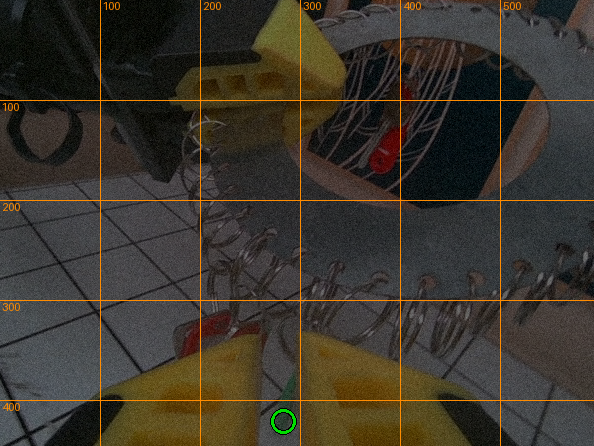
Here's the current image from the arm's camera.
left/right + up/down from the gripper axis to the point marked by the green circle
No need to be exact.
I'd say 1 cm right and 26 cm down.
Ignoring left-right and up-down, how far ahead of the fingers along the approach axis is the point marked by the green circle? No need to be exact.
About 17 cm.
